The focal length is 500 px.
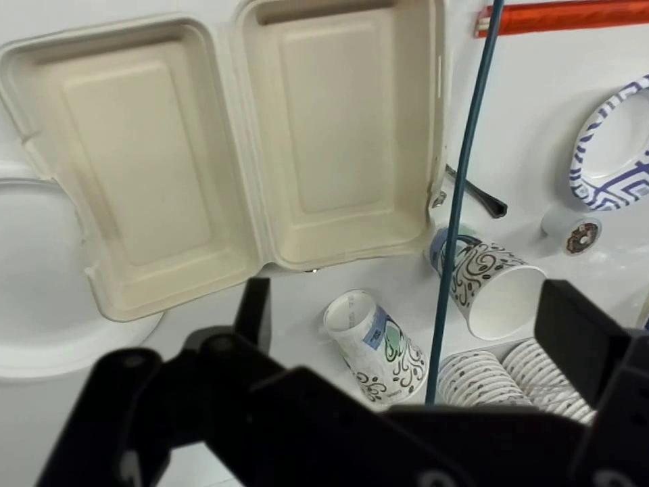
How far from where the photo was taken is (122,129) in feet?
1.266

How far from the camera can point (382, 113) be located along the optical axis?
0.453 meters

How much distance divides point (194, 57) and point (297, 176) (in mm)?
138

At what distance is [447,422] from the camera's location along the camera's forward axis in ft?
0.304

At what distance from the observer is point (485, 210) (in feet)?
1.821

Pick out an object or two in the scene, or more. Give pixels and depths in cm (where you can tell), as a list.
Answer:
- patterned paper cup [385,352]: 52.7 cm
- dark teal cable [462,176]

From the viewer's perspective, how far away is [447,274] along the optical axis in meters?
0.438

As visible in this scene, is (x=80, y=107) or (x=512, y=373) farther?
(x=512, y=373)

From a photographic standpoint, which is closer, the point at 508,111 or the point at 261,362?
the point at 261,362

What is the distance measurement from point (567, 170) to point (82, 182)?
494mm

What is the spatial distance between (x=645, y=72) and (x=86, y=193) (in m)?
0.552

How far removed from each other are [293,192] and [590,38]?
1.038 ft

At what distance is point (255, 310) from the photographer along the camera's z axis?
133mm

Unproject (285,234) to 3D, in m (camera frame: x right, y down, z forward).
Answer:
(-0.038, -0.009, 0.477)

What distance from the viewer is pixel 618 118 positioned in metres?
0.538

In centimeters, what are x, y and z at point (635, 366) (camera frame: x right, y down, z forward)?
(6.5, 2.6, 10.5)

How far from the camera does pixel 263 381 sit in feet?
0.311
